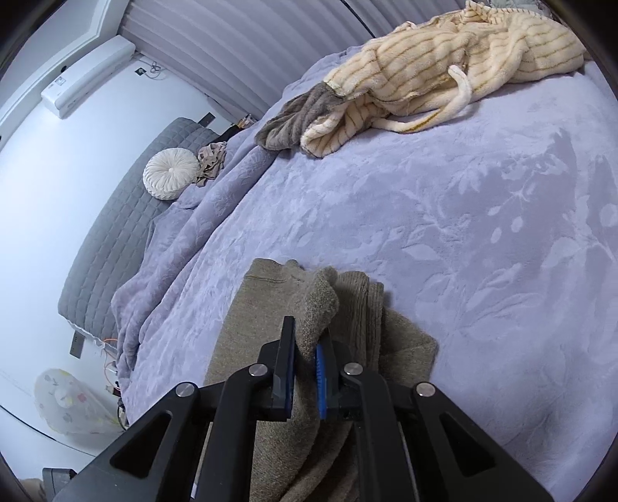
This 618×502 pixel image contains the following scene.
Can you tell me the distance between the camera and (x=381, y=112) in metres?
0.311

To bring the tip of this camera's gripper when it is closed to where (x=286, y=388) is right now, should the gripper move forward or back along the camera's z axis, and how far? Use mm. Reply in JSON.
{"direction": "back", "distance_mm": 56}

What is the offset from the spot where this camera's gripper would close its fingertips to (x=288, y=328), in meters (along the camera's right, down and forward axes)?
(-0.008, -0.006, -0.020)

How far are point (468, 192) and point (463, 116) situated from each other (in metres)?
0.134

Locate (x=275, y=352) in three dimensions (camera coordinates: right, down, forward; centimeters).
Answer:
(-1.2, 3.7, 9.5)

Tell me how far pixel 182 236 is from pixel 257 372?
2.158 feet

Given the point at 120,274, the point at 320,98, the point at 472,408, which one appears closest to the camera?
the point at 472,408

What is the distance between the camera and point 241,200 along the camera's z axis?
2.033ft

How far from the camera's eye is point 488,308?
0.399ft

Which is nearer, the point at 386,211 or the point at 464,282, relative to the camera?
the point at 464,282

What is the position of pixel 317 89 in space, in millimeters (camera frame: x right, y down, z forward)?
(22, -263, 289)

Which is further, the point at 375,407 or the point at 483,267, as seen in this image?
the point at 483,267

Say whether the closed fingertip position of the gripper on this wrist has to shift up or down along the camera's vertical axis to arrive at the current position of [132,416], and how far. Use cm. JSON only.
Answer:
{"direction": "down", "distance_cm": 44.9}

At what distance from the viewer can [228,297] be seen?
385 mm

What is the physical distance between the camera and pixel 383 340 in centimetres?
15.5

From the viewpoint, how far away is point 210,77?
1.454m

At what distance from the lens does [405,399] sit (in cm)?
6.6

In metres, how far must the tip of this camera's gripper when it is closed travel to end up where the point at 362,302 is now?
0.039

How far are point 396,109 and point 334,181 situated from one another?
156 mm

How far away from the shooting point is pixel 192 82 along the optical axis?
1.539 metres

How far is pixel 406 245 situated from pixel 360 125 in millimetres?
250

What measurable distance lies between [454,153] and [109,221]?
1582 mm

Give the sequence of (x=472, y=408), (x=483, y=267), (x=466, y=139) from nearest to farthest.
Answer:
(x=472, y=408) < (x=483, y=267) < (x=466, y=139)

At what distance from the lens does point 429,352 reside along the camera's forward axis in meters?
0.135

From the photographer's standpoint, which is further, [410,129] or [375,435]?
[410,129]

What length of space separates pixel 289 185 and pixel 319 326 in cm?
36.2

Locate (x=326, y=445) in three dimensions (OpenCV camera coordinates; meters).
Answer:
(0.015, 0.114, 0.117)
